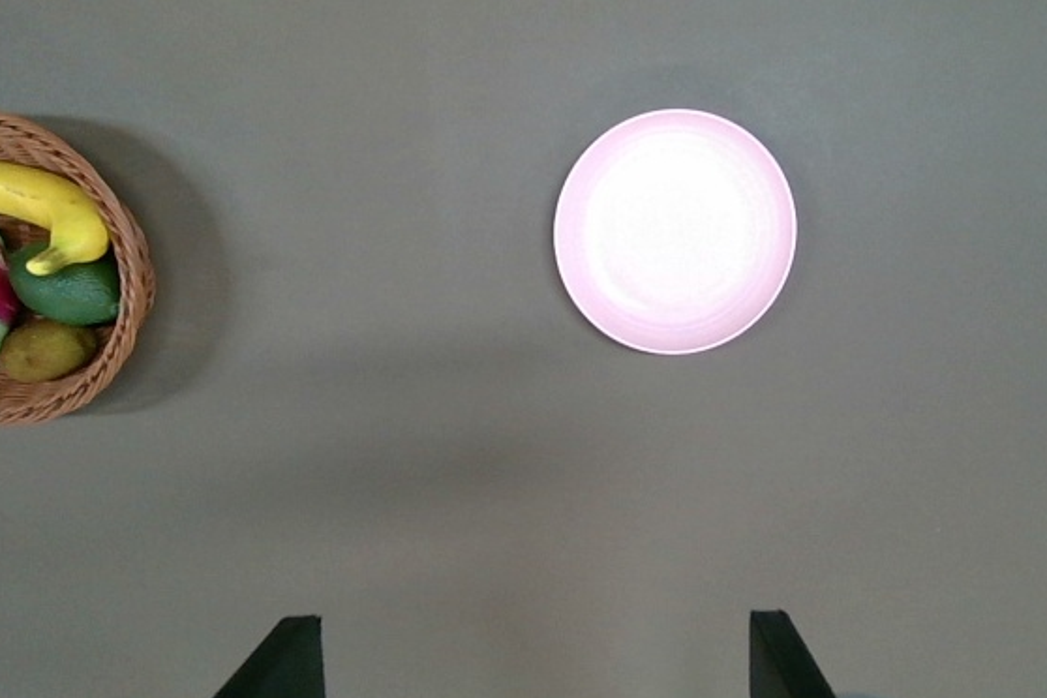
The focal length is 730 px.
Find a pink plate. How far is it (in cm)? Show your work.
Pixel: (674, 233)
Edges: (674, 109), (674, 355)
Size in the image = 355 - 109 = 246 px
Physical size: about 20.0 cm
Distance = focal length * physical size / size in the image = 730 * 20.0 / 246 = 59.3 cm
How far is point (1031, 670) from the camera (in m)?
0.692
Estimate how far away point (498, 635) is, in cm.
68.6
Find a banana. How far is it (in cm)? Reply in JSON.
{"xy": [45, 214], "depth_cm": 53.0}
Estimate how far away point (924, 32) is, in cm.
58.3
